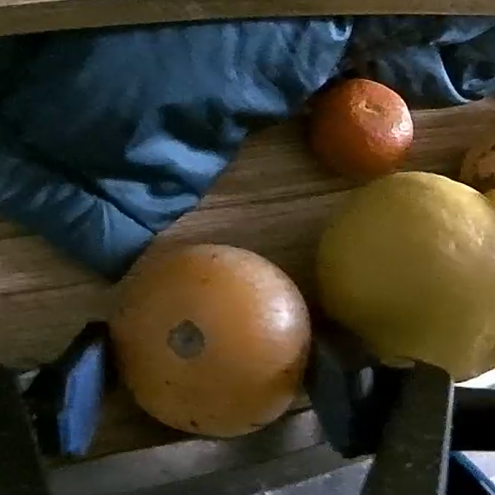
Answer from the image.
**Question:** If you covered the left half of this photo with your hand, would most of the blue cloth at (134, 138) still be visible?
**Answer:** No.

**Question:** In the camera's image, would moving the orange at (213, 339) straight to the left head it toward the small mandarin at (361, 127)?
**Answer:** No.

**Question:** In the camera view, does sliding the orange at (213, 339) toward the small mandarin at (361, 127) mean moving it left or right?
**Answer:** Right.

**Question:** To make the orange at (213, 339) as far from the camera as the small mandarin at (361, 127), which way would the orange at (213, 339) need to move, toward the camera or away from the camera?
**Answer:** Away from the camera.

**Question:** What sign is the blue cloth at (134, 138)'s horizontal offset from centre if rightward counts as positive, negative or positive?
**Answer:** Negative.

